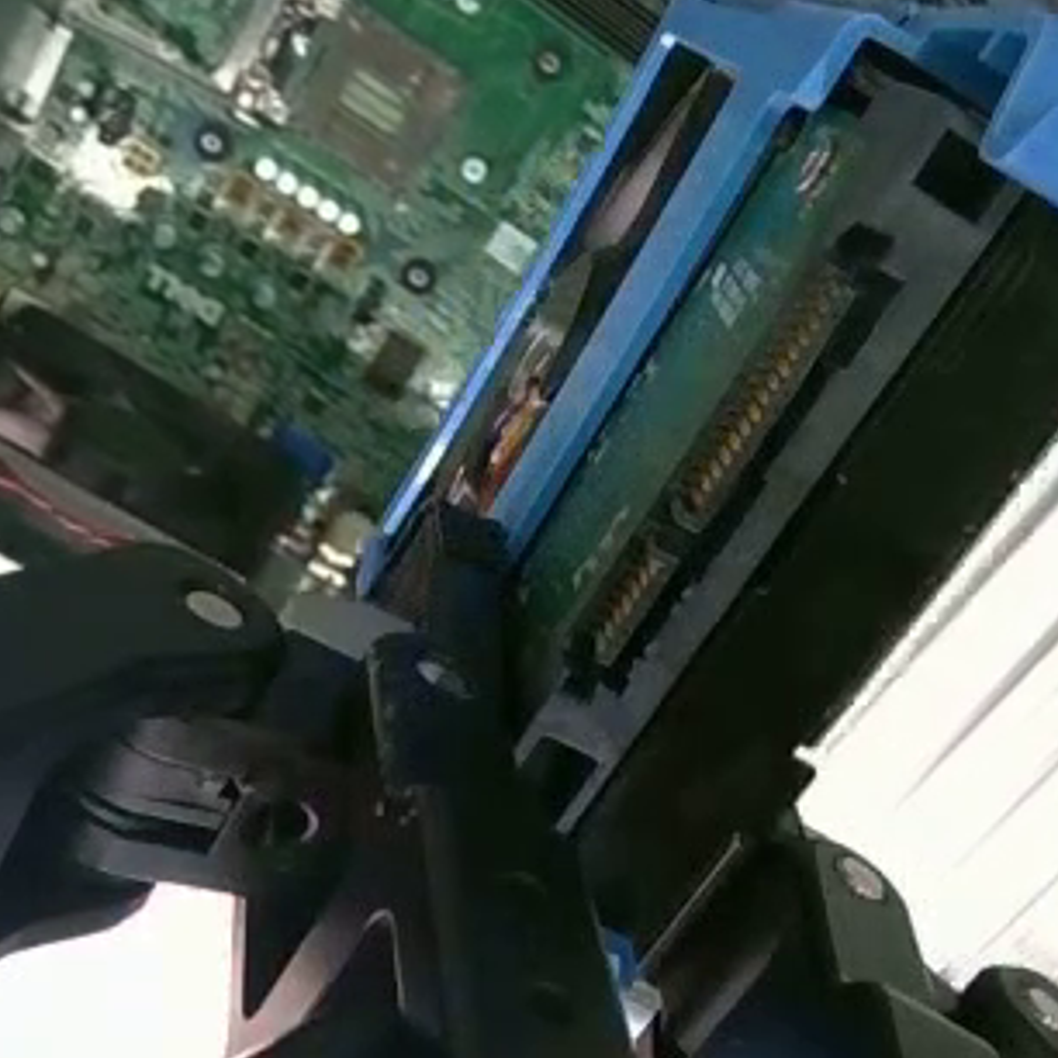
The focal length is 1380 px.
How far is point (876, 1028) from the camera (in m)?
0.098
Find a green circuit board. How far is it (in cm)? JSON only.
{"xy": [312, 136], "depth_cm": 41.8}
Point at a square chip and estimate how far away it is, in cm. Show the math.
Pixel: (375, 101)
Edge pixels: (314, 59), (439, 139)
Size in the image = √((439 - 314)² + (139 - 59)²) = 148 px
Actual size ≈ 4.3 cm
Depth = focal length × actual size / size in the image = 1380 × 4.3 / 148 = 40.1 cm
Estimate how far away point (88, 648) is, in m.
0.097
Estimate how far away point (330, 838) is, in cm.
11.1
